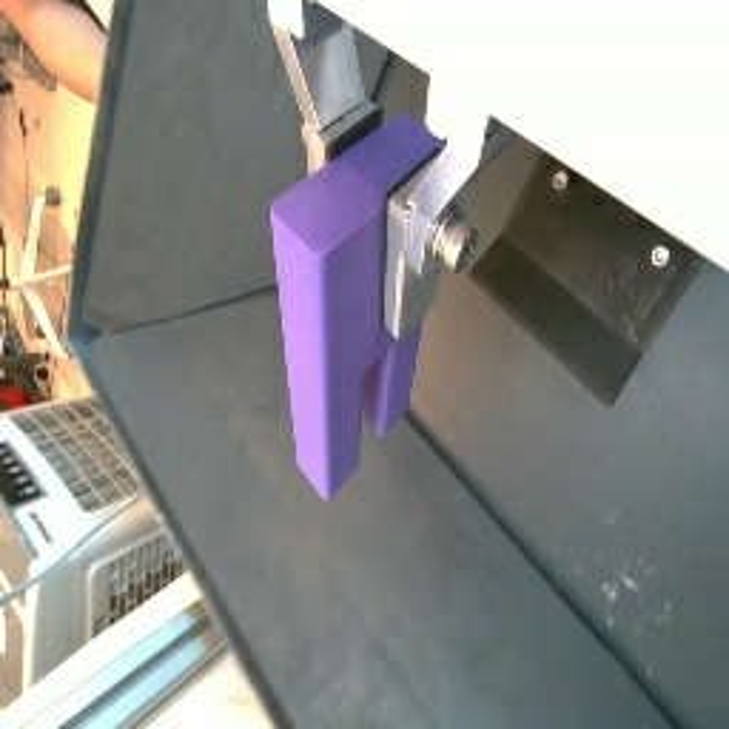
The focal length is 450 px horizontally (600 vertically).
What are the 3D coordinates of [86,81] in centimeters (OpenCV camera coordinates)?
(-39.1, -30.8, 63.8)

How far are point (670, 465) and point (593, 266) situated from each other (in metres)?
0.116

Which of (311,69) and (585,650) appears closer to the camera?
(311,69)

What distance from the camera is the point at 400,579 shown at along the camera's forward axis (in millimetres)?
361

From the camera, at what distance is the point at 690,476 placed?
0.982ft

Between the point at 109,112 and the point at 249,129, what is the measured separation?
123 mm

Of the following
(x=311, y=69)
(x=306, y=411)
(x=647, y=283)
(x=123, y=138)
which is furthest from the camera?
(x=123, y=138)

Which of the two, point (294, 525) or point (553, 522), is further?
point (294, 525)

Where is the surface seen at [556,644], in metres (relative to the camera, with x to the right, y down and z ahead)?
(0.153, 0.160, 0.335)

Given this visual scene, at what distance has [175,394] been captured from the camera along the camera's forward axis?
44.1 cm

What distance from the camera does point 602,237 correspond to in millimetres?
308

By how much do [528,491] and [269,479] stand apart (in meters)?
0.223

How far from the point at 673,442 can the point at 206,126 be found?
16.48 inches

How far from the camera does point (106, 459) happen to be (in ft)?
3.130

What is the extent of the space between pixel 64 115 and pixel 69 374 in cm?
93.9

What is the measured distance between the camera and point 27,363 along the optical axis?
2.408 meters

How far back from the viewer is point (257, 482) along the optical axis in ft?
1.314

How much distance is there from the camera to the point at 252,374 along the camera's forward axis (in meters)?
0.441

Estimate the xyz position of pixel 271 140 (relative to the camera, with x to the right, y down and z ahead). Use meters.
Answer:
(-0.078, -0.154, 0.408)

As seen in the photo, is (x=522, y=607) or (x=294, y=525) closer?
(x=522, y=607)

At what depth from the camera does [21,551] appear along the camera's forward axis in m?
0.748

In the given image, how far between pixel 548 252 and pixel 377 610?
247mm

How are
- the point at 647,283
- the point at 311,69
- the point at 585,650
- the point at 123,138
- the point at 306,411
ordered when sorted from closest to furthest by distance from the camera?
the point at 311,69 < the point at 306,411 < the point at 647,283 < the point at 585,650 < the point at 123,138
